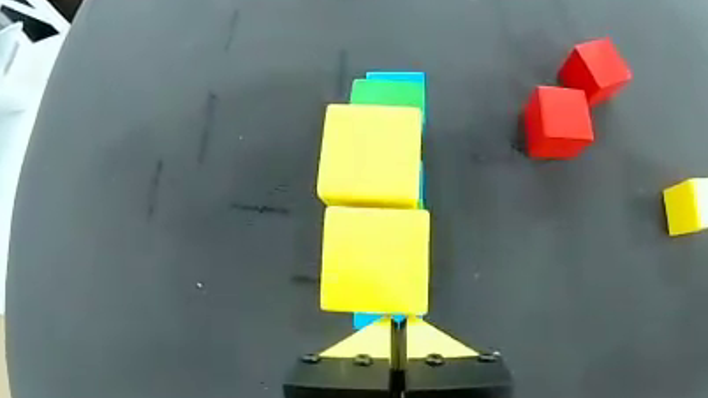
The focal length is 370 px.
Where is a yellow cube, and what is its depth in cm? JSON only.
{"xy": [374, 249], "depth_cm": 10.3}
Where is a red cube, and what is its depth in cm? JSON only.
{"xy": [559, 118], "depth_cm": 17.9}
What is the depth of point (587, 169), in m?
0.204
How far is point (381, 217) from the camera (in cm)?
10.6
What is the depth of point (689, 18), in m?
0.245
